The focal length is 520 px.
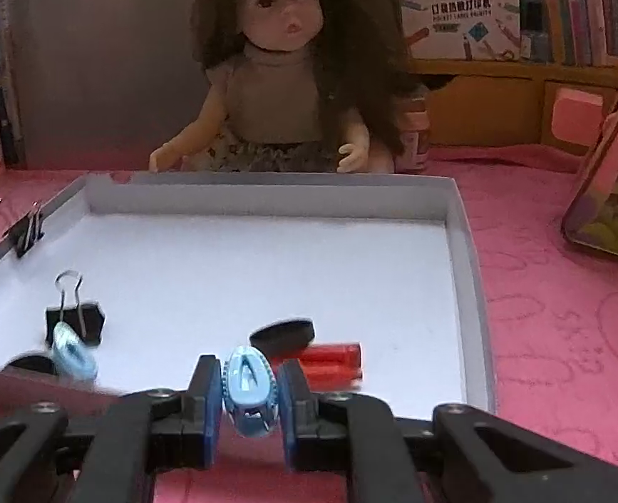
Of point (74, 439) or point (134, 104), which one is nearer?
point (74, 439)

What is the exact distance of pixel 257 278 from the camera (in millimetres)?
333

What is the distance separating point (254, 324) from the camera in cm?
29.6

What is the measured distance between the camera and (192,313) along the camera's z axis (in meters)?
0.31

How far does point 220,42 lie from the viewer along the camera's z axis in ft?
1.36

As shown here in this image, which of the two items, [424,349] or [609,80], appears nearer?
[424,349]

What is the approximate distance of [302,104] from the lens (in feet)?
1.38

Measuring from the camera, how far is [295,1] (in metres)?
0.38

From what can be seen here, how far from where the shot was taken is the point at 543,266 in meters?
0.33

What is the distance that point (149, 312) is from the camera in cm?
30.7

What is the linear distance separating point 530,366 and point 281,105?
11.09 inches

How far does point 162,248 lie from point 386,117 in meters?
0.21

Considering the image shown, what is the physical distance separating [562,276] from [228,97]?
0.991 ft

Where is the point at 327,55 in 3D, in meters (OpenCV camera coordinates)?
(0.017, -0.157, 0.408)

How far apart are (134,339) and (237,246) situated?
0.11 m

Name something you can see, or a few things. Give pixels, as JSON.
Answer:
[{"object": "blue clip", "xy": [249, 390]}]

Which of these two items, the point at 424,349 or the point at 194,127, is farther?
the point at 194,127

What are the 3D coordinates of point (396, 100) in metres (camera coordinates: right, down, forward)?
(0.075, -0.125, 0.429)
